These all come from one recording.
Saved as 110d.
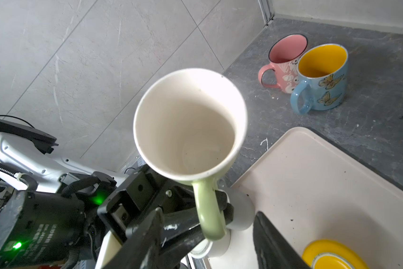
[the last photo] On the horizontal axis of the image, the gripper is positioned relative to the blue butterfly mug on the left.
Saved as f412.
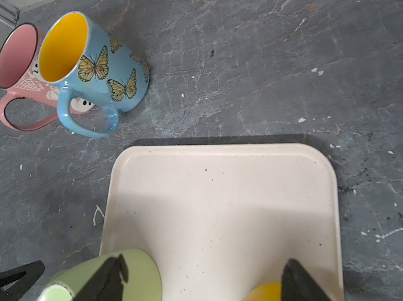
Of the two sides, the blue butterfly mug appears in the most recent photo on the left.
